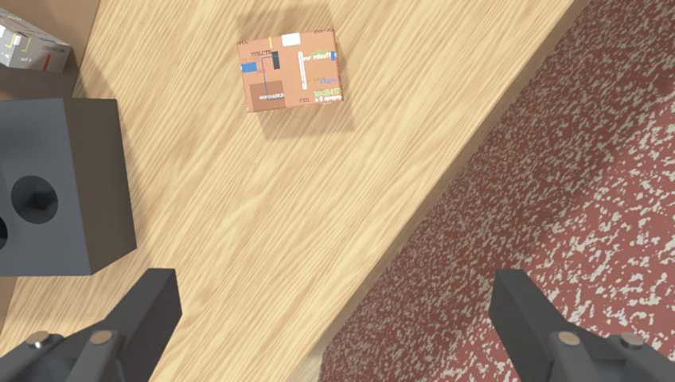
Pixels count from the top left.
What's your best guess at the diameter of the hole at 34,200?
About 3 centimetres.

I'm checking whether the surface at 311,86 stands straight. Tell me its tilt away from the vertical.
About 90°.

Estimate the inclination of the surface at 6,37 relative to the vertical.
About 89°.

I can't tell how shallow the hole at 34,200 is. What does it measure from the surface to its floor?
About 2 centimetres.

